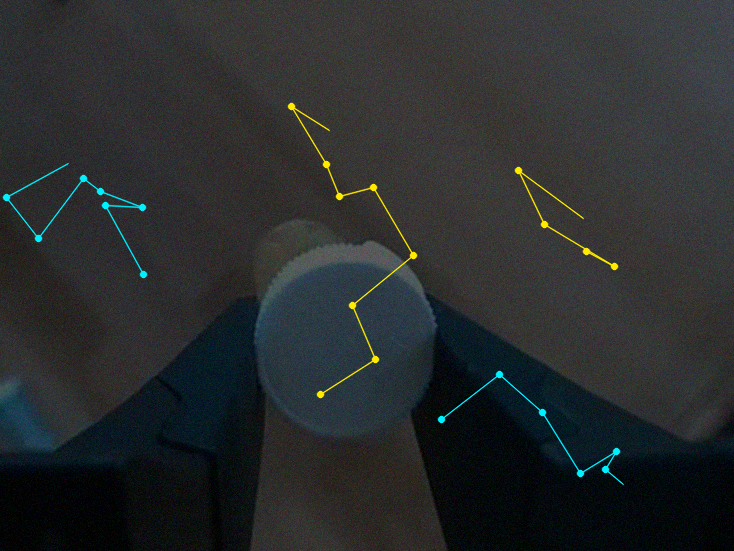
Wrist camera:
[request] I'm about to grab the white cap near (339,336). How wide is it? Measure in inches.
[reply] 1.0 inches
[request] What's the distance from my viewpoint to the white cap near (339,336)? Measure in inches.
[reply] 3.3 inches
